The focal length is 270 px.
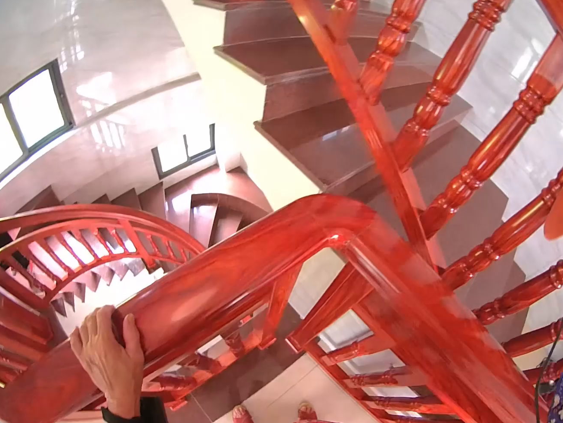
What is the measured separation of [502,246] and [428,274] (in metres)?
0.17

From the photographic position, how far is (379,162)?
0.54 meters

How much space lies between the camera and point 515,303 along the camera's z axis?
37.2 cm

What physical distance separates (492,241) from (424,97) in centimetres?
31.1

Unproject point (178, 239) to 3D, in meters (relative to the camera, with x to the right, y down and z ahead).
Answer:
(-1.018, 0.260, 2.463)

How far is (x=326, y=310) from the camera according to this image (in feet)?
2.15

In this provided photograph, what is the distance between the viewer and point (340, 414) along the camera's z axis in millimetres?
950

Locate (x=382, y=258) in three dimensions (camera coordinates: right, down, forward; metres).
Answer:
(0.161, 0.075, 0.401)

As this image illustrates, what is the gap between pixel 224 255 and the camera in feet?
1.22

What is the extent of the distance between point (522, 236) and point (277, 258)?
0.44 m

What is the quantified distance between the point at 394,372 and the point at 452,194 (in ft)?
1.60

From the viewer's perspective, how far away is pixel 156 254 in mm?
2572

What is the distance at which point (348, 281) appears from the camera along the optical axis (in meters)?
0.50

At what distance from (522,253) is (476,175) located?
145.6 cm

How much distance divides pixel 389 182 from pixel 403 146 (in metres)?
0.09

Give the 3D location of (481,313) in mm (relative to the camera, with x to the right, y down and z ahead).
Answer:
(453, 235, 448)

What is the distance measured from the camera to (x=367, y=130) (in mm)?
531

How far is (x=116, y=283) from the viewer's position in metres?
2.04
